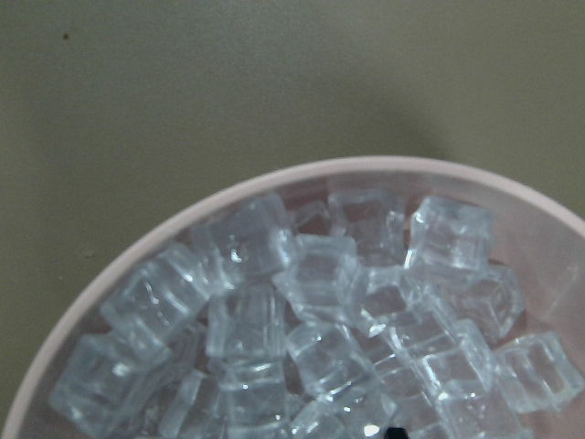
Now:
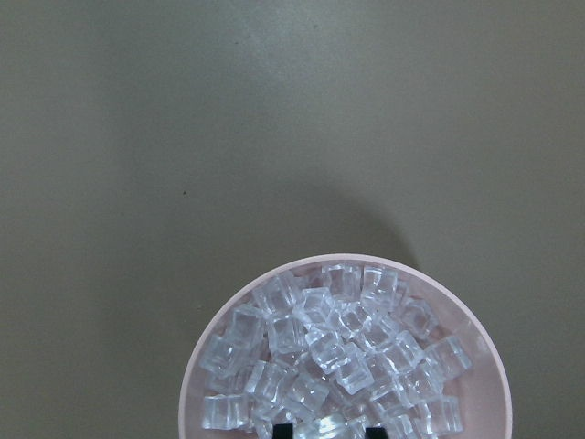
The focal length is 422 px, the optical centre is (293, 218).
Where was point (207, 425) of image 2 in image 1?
out of view
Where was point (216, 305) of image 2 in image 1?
[120, 253]
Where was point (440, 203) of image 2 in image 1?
[515, 105]
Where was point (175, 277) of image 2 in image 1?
[44, 199]
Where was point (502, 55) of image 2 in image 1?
out of view
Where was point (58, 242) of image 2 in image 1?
out of view
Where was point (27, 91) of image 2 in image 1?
out of view
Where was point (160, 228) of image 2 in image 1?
[13, 103]
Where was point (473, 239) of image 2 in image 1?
[557, 169]
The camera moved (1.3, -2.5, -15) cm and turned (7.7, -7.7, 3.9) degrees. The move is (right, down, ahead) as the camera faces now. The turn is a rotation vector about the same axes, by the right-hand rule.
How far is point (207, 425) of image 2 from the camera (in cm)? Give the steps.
In image 1: out of view, so can't triangulate
Depth ≈ 27.7 cm
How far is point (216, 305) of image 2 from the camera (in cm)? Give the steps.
In image 1: (120, 253)
Lens distortion: small
With the camera's turn undone = (120, 253) rotated by (-7.7, 7.7, -3.9) degrees = (185, 318)
Parallax in x = 185 - 216 = -31 px
Pixels from centre = 185 - 293 = -108 px
Depth = (focal length * move right - pixels from centre * move ahead) / parallax = (422 * 1.3 - (-108) * (-15)) / (-31) = (548.6 - 1620) / (-31) = -1071.4 / (-31) = 34.6 cm
